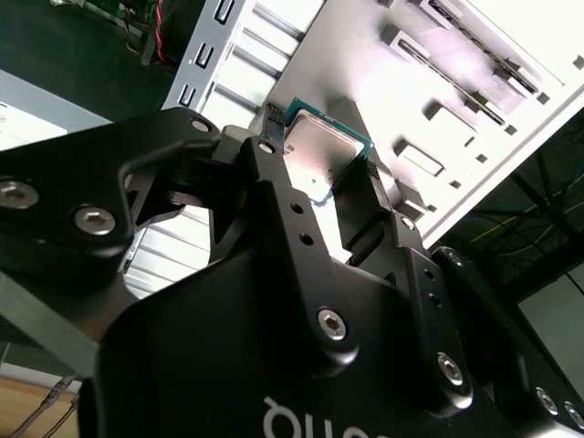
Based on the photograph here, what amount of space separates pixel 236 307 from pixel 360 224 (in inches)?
3.10

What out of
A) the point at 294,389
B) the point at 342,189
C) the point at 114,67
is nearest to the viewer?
the point at 294,389

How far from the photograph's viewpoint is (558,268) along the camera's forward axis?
1.24 meters

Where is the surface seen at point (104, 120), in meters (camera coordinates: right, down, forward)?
(-0.105, -0.055, 0.204)

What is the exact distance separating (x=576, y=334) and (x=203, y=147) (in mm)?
1534

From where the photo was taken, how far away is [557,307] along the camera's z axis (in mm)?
1256

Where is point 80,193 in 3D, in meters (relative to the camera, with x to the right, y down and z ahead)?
(-0.040, -0.005, 0.068)

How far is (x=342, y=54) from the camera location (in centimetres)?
32.7

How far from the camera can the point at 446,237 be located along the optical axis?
154.3 cm

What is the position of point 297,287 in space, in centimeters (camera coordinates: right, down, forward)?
(0.1, 1.4, 7.1)

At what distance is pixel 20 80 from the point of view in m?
0.19

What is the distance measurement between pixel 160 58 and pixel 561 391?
0.680ft

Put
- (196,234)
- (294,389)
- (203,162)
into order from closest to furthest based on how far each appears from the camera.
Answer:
(294,389), (203,162), (196,234)

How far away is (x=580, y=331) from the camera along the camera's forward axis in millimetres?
1191

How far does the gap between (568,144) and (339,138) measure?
5.075ft

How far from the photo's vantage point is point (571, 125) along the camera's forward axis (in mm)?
1262

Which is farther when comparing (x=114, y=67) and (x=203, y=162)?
(x=114, y=67)

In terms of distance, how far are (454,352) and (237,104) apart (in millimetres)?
325

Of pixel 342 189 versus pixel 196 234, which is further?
pixel 196 234

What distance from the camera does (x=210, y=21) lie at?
160mm

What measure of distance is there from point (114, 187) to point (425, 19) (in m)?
0.33

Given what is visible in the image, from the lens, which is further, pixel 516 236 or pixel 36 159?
pixel 516 236

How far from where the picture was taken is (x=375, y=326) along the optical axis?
0.273 ft
